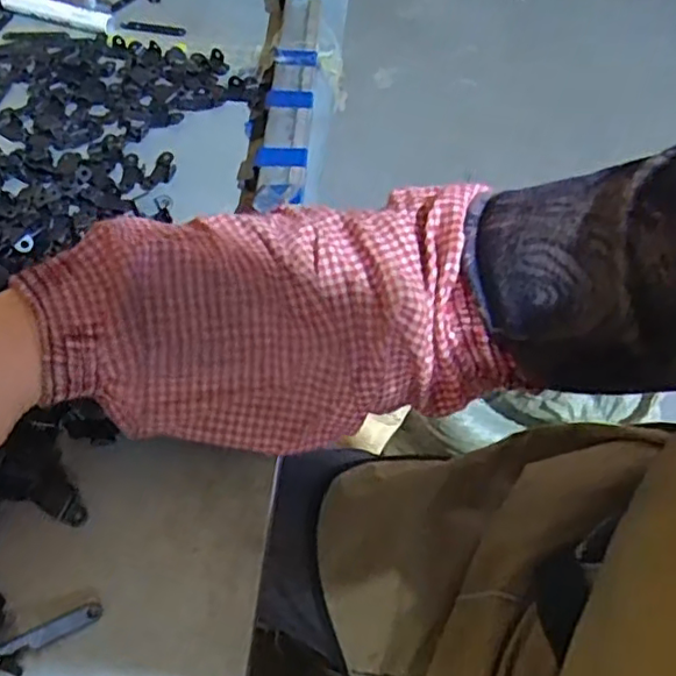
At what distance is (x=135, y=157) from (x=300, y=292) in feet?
0.663

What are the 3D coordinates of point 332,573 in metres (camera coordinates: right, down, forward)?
(-0.007, 0.179, 0.534)

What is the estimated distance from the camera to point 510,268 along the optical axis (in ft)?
1.074

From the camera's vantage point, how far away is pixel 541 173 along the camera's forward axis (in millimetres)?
2135

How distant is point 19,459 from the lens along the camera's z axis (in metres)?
0.339

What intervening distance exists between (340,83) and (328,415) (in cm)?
29.6

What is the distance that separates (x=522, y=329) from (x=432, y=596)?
0.852 feet

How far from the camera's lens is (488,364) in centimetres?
35.6

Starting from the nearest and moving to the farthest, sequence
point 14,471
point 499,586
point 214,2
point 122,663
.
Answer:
point 122,663 < point 14,471 < point 499,586 < point 214,2

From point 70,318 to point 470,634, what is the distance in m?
0.357

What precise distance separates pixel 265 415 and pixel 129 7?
1.308 feet

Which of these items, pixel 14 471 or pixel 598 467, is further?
pixel 598 467

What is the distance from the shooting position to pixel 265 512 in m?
0.341

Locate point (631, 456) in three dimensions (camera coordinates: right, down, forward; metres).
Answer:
(0.197, 0.080, 0.506)

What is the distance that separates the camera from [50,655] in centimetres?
29.8

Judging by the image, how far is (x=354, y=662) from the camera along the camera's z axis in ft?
1.792

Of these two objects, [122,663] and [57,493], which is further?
[57,493]

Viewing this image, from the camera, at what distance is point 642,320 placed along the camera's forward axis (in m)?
0.294

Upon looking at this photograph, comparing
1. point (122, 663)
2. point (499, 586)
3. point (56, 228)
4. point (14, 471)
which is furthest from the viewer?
point (499, 586)

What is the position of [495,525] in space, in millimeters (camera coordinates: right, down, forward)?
(108, 132, 511)

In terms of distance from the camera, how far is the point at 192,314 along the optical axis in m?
0.300

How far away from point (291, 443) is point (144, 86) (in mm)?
301

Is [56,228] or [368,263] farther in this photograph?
[56,228]
